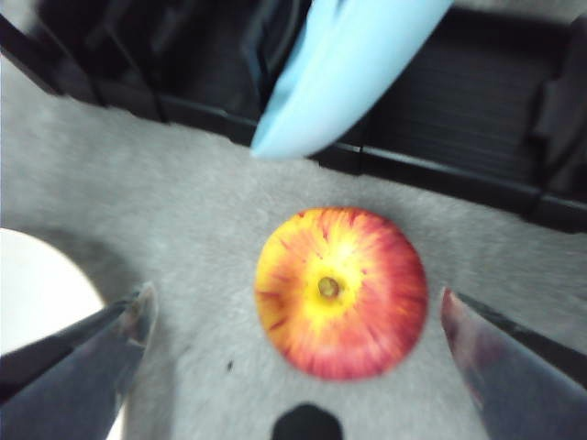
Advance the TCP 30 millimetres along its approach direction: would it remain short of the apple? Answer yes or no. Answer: no
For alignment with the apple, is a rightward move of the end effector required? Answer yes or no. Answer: yes
